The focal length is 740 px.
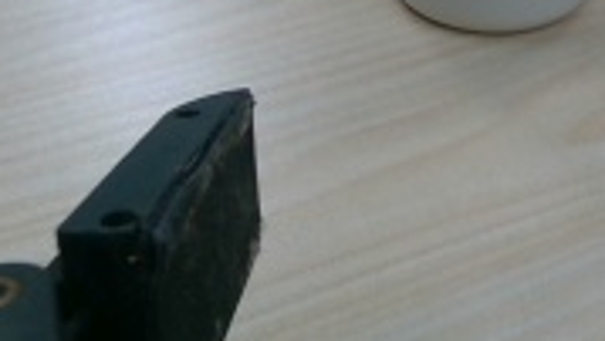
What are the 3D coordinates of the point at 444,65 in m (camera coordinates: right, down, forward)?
(0.042, -0.031, 0.213)

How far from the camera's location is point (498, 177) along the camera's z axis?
0.177 m

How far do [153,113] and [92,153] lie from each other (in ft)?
0.066

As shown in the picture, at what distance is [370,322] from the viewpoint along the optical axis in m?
0.150

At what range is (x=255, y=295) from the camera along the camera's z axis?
15.8 cm

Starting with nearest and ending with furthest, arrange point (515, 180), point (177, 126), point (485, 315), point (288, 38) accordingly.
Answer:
point (177, 126), point (485, 315), point (515, 180), point (288, 38)

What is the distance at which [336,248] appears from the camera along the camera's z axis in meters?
0.166

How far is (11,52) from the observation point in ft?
0.780

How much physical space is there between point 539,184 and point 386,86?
0.182 feet

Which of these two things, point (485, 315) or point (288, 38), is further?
point (288, 38)

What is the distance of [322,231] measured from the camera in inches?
6.69

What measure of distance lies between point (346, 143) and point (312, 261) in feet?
0.129

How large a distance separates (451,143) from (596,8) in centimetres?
8.7

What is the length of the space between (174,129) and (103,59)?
0.149m

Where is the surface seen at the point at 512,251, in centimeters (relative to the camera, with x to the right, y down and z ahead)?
(4.6, 1.8, 15.9)

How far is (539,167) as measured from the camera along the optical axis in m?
0.178

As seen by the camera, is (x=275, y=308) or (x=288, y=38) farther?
(x=288, y=38)

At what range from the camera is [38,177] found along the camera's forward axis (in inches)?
7.58

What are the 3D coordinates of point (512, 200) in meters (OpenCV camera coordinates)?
(0.049, 0.007, 0.170)

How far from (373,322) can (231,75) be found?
9.6cm

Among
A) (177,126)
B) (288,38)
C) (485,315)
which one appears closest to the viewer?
(177,126)

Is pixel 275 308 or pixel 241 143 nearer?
pixel 241 143

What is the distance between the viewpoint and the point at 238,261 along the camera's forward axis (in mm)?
95
